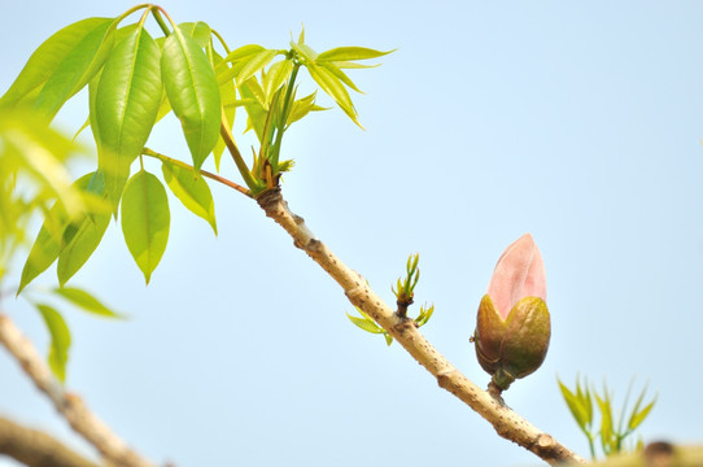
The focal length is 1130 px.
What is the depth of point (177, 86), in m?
0.497
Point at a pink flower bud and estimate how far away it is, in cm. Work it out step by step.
Position in the image: (514, 315)
Edge pixels: (503, 388), (525, 234)
Size in pixels = sqrt((525 - 503)**2 + (388 - 234)**2) = 156 px
Real size ~ 7.7 cm
Distance = focal length * real size / size in pixels = 1130 * 7.7 / 156 = 55.8 cm
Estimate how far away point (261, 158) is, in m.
0.552
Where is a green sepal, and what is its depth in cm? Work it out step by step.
Position in the image: (525, 336)
Edge pixels: (516, 378), (535, 297)
Size in pixels = sqrt((535 - 516)**2 + (378 - 297)**2) = 83 px
Real size ~ 4.0 cm
Distance = focal length * real size / size in pixels = 1130 * 4.0 / 83 = 54.5 cm
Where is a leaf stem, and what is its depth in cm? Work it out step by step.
Position in the image: (201, 171)
Edge pixels: (144, 149), (250, 192)
Size in pixels = sqrt((250 - 144)**2 + (192 - 149)**2) = 114 px
Real size ~ 5.9 cm
Distance = focal length * real size / size in pixels = 1130 * 5.9 / 114 = 58.5 cm
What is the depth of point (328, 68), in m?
0.567
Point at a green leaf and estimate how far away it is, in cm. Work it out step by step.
Position in the image: (126, 108)
Edge pixels: (113, 210), (140, 27)
Size in pixels = sqrt((140 - 113)**2 + (210 - 27)**2) = 185 px
Real size ~ 8.0 cm
Distance = focal length * real size / size in pixels = 1130 * 8.0 / 185 = 48.9 cm
